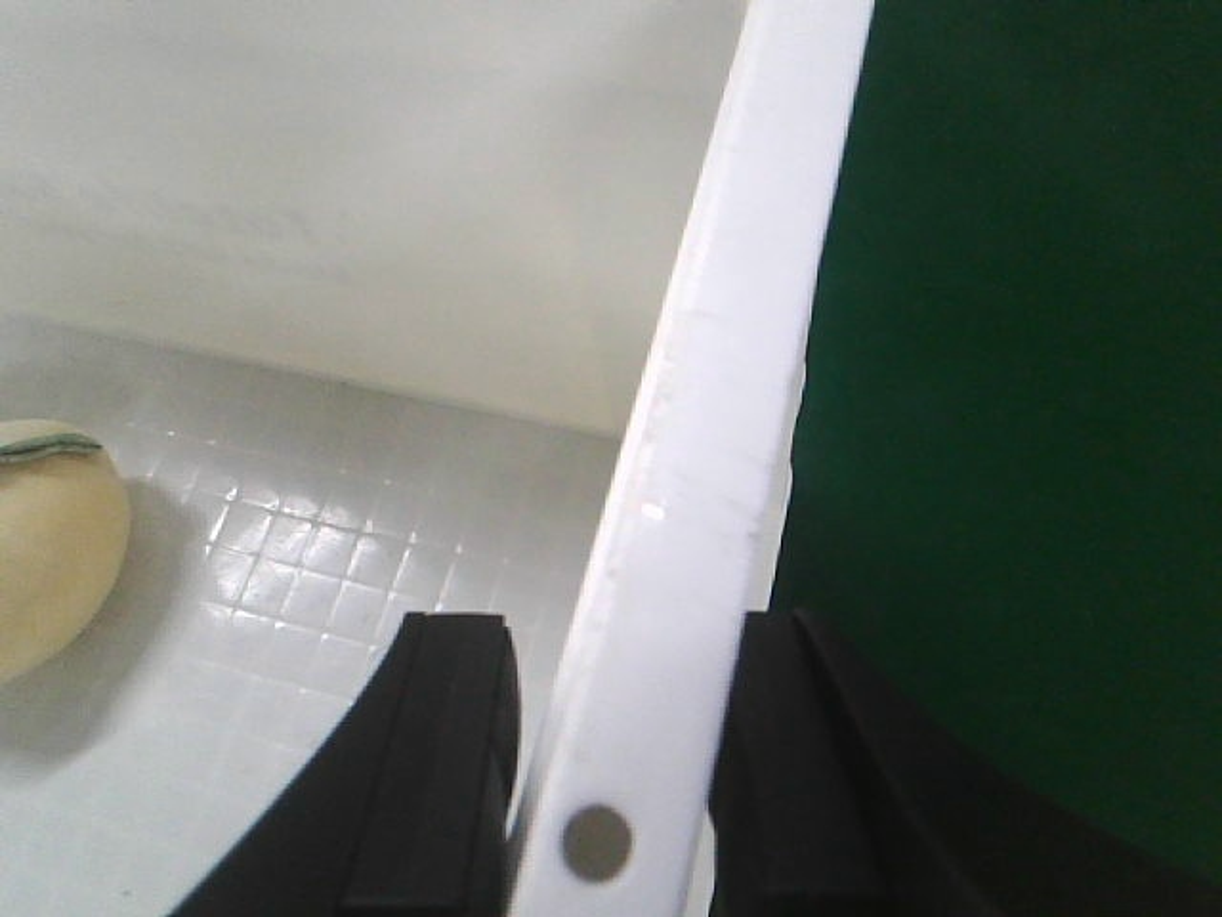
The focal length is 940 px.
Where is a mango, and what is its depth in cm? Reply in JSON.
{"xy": [50, 547], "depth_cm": 30.0}
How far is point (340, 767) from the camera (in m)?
0.080
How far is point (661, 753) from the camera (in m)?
0.086
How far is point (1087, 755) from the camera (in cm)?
32.2
